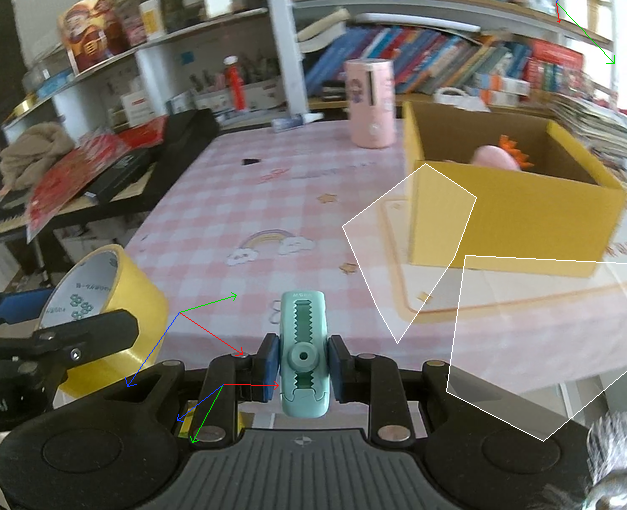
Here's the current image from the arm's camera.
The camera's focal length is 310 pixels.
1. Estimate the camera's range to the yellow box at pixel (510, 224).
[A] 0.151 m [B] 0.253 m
[B]
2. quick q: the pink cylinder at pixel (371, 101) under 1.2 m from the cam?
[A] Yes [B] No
[A]
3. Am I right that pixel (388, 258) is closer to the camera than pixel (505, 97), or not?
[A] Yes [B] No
[A]
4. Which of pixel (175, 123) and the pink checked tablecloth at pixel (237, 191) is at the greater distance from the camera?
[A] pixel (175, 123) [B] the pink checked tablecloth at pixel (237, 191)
[A]
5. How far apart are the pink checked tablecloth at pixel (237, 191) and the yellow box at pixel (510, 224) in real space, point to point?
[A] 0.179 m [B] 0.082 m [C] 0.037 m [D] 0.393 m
[D]
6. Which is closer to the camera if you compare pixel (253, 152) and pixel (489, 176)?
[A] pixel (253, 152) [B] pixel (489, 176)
[B]
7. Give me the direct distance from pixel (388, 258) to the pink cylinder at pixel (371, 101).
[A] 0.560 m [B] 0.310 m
[B]
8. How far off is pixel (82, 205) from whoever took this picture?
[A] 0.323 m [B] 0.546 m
[B]
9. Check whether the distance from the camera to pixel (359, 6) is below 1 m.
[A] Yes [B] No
[A]
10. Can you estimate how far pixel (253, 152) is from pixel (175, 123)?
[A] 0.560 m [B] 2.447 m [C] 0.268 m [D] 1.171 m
[C]
